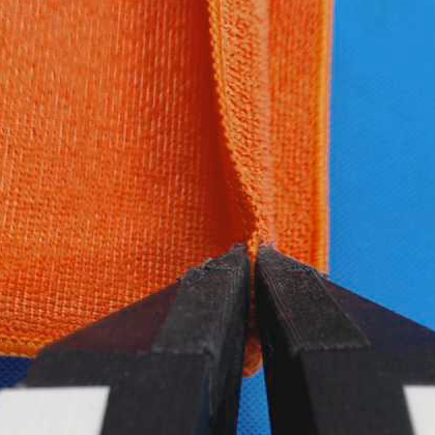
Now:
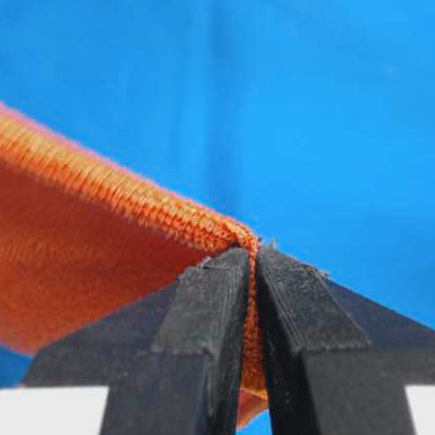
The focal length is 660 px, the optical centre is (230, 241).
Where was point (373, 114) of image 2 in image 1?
out of view
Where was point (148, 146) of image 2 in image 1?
out of view
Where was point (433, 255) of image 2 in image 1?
out of view
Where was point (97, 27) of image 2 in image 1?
out of view
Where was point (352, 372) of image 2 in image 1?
on the gripper
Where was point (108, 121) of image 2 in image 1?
out of view
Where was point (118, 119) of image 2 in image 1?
out of view
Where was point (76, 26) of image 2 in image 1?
out of view
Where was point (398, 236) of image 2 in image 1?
out of view
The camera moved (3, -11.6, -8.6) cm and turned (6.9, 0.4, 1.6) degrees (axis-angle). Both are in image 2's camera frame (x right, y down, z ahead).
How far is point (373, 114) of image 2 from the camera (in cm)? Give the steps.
Same point in image 1: out of view, so can't triangulate
Depth ≈ 38.7 cm
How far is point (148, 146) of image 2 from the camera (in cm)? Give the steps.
Same point in image 1: out of view, so can't triangulate
Depth ≈ 34.7 cm
